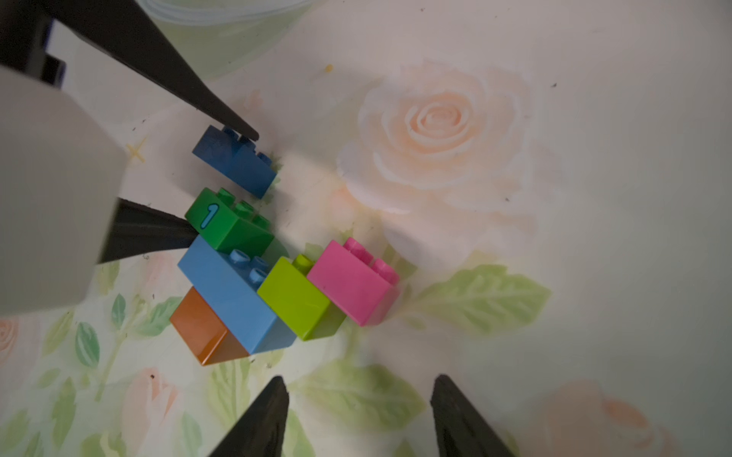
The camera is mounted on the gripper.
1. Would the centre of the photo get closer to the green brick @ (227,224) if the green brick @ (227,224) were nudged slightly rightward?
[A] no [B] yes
B
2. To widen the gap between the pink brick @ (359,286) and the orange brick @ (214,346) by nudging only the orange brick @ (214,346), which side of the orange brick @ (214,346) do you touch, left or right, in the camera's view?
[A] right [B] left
A
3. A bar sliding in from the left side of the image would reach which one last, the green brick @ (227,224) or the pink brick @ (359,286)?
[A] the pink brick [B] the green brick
A
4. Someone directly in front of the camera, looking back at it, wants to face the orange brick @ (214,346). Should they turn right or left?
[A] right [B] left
A
